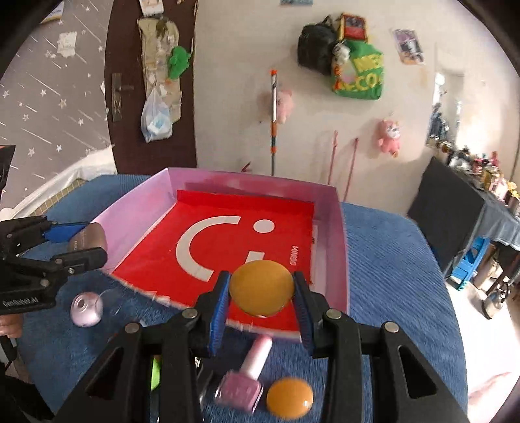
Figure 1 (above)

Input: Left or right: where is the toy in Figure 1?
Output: right
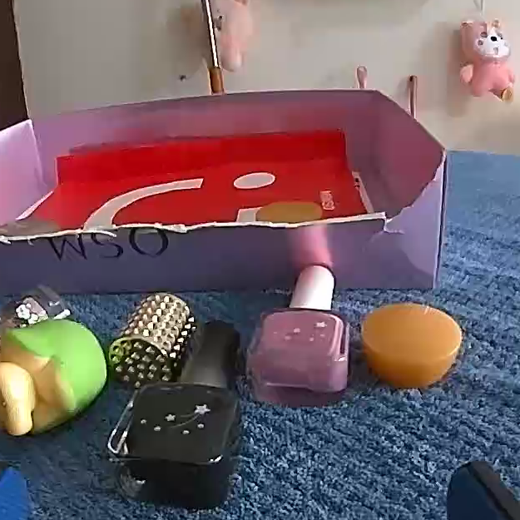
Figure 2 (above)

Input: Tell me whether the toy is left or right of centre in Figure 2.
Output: left
